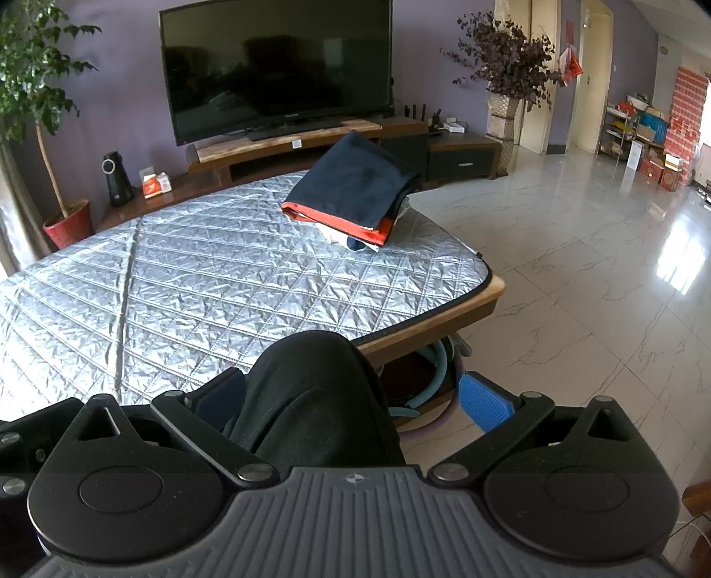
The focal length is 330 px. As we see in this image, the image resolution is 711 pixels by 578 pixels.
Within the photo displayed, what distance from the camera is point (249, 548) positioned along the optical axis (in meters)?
0.04

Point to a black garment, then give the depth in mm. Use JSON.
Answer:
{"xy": [311, 391], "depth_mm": 225}

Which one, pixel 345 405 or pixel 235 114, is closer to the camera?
pixel 345 405

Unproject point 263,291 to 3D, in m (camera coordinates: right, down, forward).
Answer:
(-0.147, -0.011, 0.524)

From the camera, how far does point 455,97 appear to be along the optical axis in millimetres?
1886

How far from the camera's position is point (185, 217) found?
29.36 inches

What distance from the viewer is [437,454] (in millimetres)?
700

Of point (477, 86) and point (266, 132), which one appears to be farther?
point (477, 86)

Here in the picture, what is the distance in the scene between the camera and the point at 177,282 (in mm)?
547

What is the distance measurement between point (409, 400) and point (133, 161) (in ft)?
5.42

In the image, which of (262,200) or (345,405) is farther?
(262,200)

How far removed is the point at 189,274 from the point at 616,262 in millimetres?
1839

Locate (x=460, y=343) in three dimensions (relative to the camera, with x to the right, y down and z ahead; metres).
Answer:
(0.249, 0.107, 0.756)

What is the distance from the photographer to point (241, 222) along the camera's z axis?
0.70m

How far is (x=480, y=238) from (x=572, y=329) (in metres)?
0.60

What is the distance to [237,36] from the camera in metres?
0.99

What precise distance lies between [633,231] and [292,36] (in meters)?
2.31

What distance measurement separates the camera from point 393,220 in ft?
1.76
